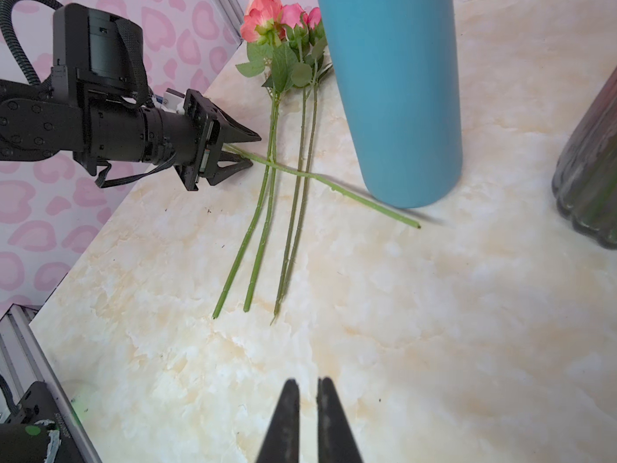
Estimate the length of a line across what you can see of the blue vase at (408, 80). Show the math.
Physical span ≈ 8.5 cm
Edges: (338, 86), (457, 77)
Apparent span = √((457 - 338)² + (86 - 77)²) = 119 px
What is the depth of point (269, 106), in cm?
50.5
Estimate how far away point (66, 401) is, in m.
0.376
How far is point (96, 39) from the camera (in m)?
0.264
